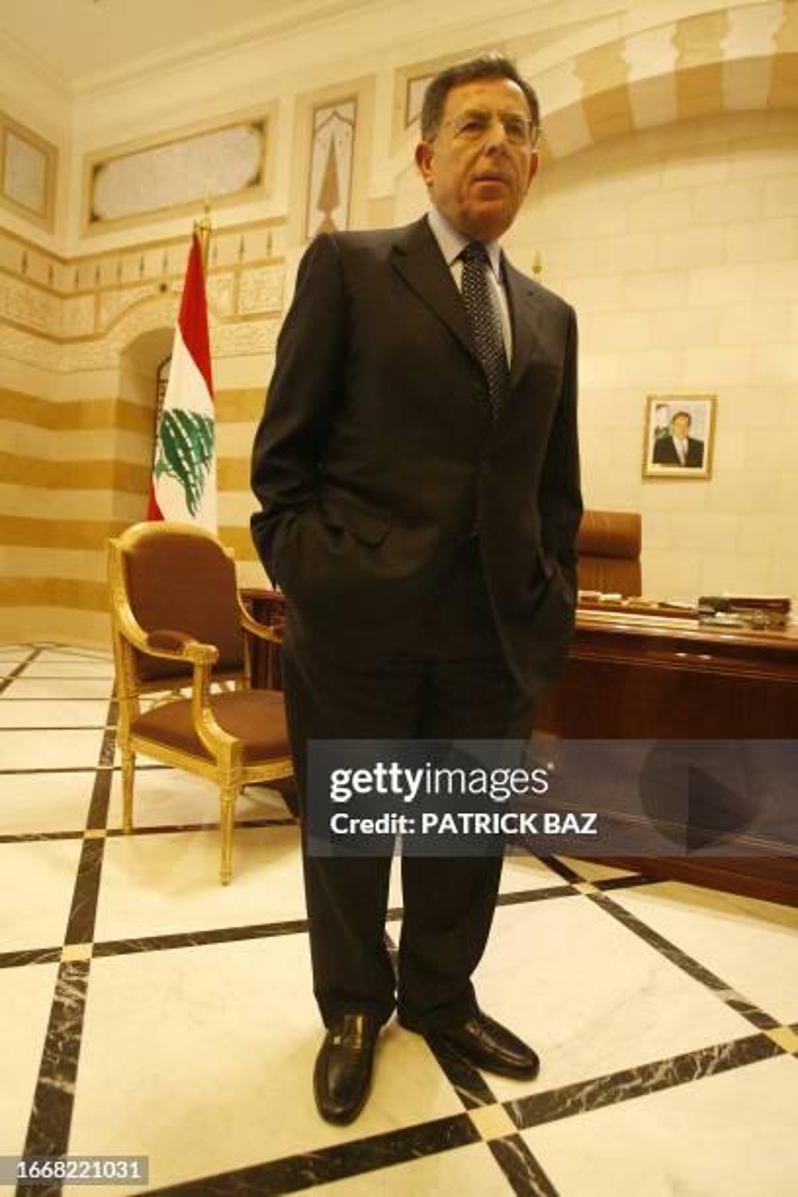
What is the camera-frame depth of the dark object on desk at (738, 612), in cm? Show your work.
Edges: (697, 611), (790, 613)
Actual span parallel to the image plane ≈ 36.5 cm
Span in the image = √((790 - 697)² + (613 - 611)²) = 93 px
Focal length ≈ 750 px
Distance = focal length × actual span / span in the image = 750 × 36.5 / 93 = 294.4 cm
